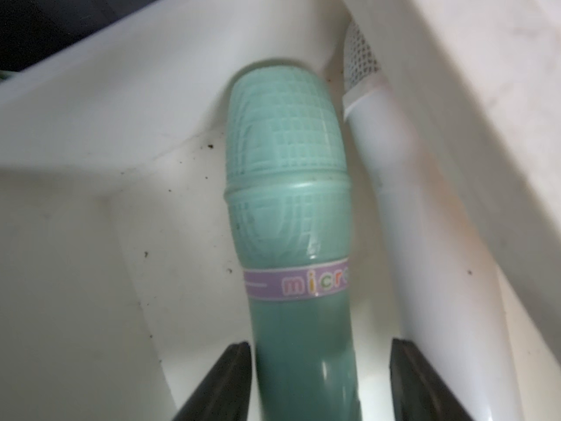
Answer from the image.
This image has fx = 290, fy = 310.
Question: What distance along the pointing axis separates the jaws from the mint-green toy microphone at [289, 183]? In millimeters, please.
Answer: 16

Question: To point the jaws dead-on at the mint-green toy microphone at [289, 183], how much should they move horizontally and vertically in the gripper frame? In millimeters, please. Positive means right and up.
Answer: -8, 51

